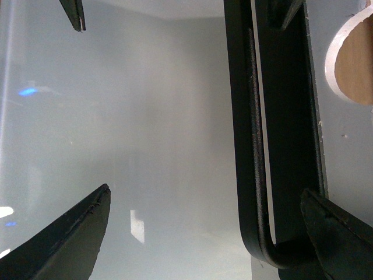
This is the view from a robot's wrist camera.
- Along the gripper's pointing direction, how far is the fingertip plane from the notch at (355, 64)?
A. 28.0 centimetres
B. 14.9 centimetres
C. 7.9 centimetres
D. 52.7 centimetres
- B. 14.9 centimetres
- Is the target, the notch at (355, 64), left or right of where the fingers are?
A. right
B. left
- A. right
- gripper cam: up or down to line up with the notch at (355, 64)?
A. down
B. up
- B. up
